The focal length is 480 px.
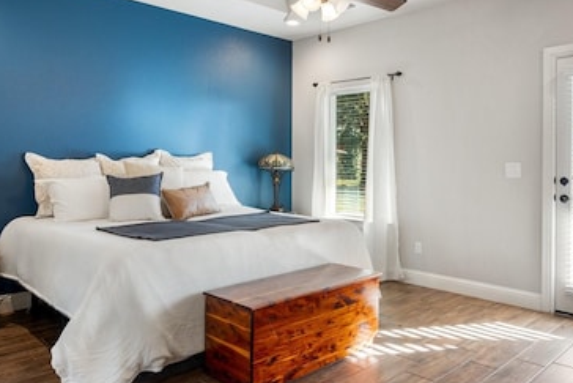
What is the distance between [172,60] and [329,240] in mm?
2606

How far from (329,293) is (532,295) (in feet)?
6.79

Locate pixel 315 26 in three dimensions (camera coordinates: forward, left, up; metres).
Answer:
(5.21, -0.33, 1.82)

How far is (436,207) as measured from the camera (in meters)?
4.55

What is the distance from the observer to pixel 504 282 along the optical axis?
405cm

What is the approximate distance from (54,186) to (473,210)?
3.48 metres

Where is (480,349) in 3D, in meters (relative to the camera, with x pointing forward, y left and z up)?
(3.09, -1.27, -1.02)

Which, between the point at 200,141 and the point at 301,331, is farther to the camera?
the point at 200,141

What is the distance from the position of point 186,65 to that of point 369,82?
191 centimetres

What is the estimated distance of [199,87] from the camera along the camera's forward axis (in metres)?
5.11

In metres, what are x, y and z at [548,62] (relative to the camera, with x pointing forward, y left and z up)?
(3.66, -2.09, 1.03)

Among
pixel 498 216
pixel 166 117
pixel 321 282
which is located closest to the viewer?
pixel 321 282

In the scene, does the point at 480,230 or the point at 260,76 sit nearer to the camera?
the point at 480,230

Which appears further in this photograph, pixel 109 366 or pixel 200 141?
pixel 200 141

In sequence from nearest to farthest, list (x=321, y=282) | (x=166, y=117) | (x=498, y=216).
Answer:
(x=321, y=282) < (x=498, y=216) < (x=166, y=117)

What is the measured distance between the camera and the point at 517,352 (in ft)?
9.91

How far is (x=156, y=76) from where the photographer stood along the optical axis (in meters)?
4.77

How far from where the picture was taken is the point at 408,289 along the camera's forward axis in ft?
15.0

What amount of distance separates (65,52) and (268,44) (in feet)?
7.55

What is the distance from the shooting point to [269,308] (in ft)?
8.22

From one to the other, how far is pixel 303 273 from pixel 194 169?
198 centimetres

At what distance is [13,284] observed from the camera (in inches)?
158

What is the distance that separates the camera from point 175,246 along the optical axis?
8.99 ft
